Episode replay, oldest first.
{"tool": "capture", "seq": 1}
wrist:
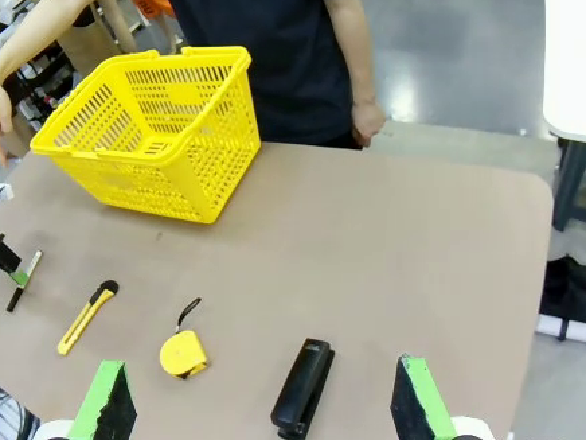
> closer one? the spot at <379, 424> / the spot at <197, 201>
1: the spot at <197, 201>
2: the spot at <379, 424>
2
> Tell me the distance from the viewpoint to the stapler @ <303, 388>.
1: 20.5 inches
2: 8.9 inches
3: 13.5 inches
1
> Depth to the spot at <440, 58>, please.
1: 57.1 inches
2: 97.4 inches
2
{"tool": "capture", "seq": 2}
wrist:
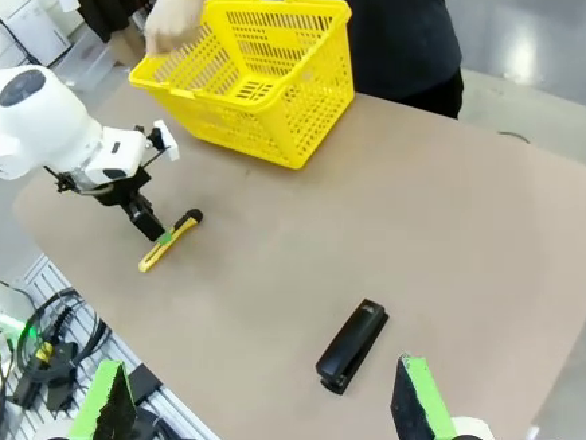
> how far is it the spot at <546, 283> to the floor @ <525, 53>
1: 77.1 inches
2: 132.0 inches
1
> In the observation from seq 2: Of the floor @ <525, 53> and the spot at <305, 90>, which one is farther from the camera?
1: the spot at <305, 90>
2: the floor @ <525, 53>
2
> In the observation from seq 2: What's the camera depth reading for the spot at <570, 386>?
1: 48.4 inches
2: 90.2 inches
1
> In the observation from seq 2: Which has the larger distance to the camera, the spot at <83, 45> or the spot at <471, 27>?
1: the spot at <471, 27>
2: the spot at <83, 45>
2
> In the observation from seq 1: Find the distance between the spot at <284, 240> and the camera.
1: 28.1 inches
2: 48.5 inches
1
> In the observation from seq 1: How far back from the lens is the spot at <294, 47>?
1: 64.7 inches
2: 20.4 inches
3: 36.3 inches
3
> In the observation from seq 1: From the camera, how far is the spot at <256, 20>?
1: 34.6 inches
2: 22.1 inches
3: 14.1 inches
1
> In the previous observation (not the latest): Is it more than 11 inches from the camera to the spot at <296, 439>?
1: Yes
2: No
1
